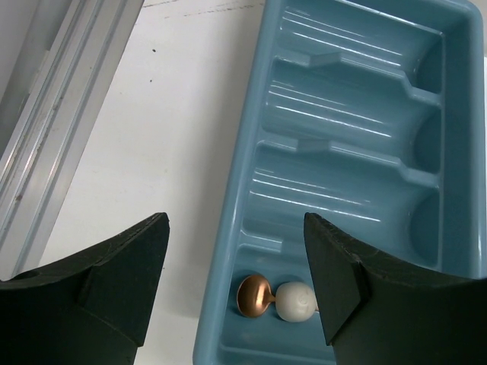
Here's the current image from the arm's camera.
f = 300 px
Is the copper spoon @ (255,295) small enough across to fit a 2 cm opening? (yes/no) no
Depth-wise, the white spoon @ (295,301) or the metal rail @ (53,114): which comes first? white spoon
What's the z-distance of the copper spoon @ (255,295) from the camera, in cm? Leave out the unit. 33.7
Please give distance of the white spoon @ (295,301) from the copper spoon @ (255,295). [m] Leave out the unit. 0.046
